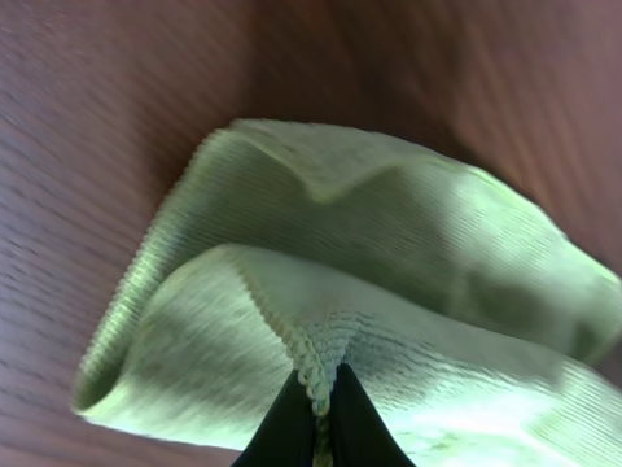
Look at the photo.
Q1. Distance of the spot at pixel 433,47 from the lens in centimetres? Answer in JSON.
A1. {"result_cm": 16.0}

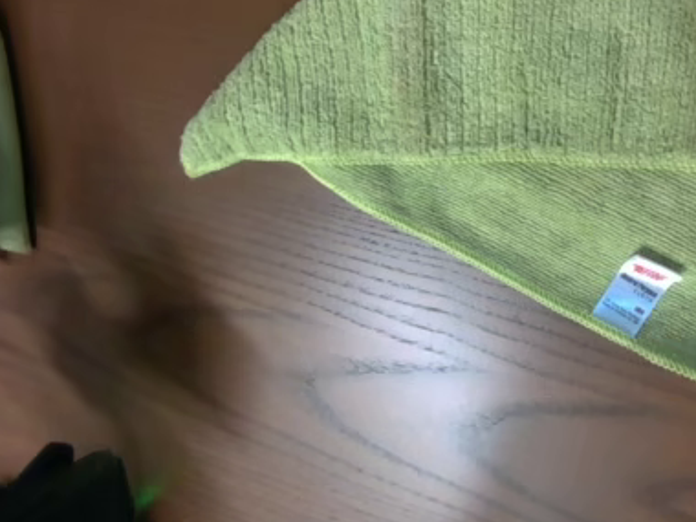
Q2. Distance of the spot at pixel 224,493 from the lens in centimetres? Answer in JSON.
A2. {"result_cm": 38.7}

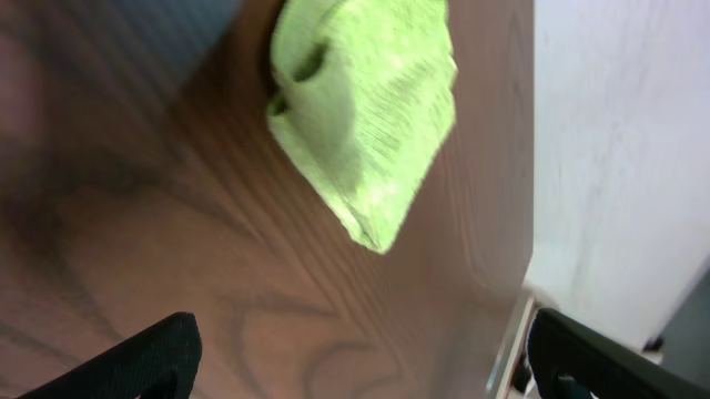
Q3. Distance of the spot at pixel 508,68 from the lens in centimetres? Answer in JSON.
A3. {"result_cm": 47.1}

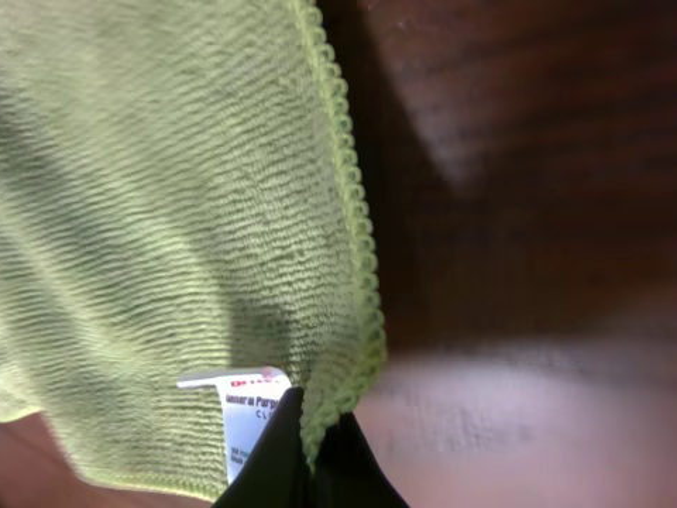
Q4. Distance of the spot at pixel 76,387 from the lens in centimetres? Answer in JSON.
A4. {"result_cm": 16.6}

